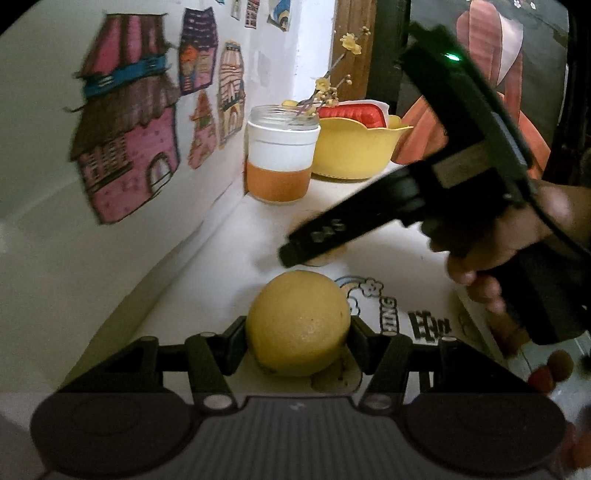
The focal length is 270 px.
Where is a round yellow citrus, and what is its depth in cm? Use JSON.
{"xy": [297, 323], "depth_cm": 11.9}
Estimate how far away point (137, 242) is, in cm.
14.0
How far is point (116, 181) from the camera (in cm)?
11.4
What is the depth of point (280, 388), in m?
0.142
